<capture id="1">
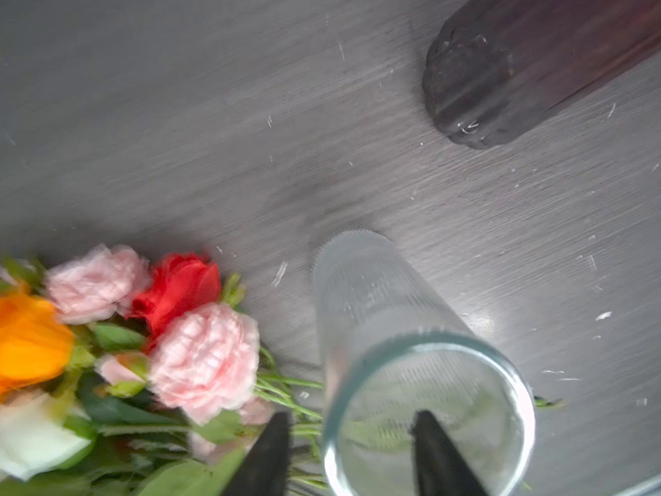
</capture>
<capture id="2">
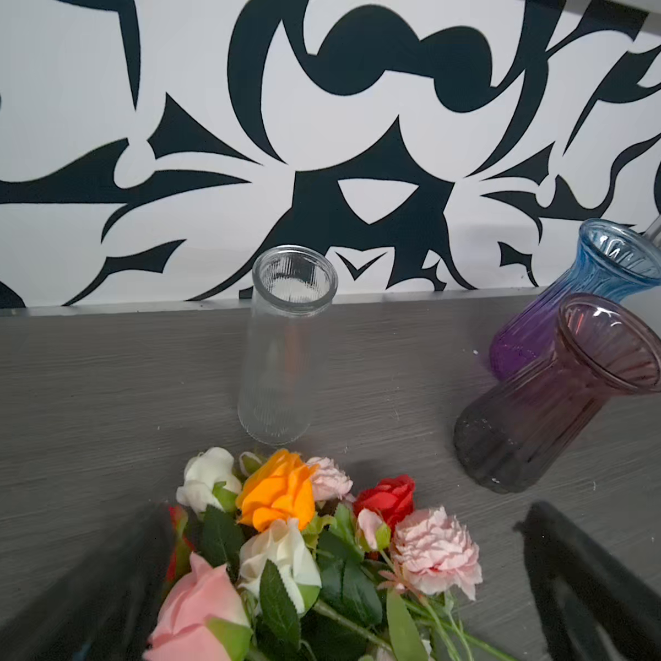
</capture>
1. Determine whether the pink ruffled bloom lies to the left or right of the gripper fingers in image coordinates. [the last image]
Right.
